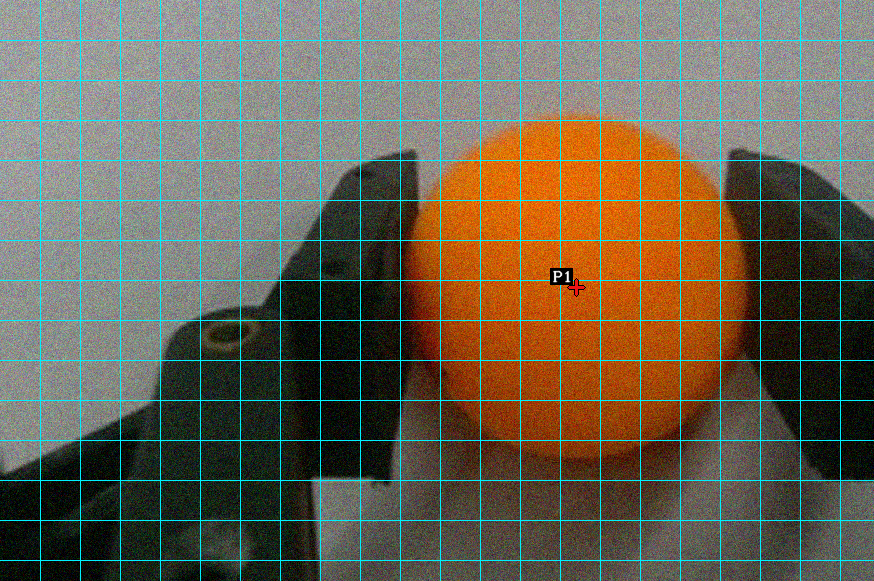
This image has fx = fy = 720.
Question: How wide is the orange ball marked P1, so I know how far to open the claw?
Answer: Approximately 0.038 meters.

